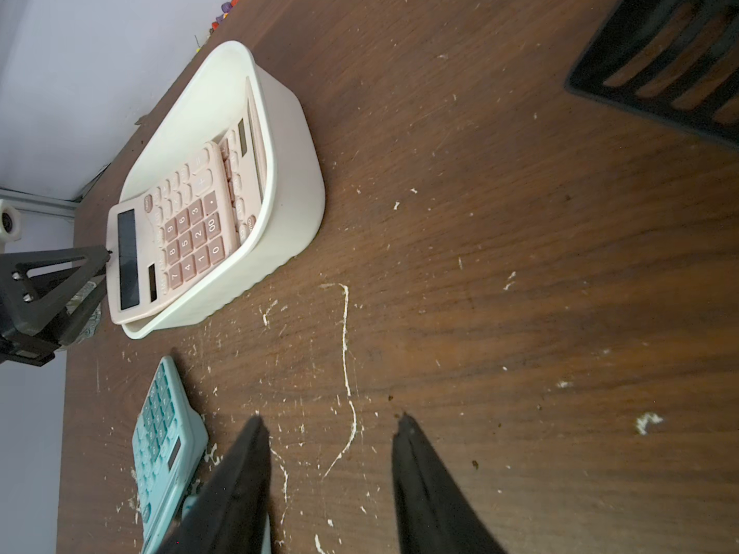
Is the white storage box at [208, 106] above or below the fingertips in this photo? above
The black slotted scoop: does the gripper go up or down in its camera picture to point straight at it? up
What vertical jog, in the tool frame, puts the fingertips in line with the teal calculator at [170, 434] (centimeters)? down by 21.2
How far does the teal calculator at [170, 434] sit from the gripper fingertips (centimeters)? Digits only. 30.3
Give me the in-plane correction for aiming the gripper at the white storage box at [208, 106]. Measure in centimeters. left by 10.5, up by 4.9
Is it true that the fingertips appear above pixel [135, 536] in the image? yes
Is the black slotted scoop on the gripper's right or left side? right
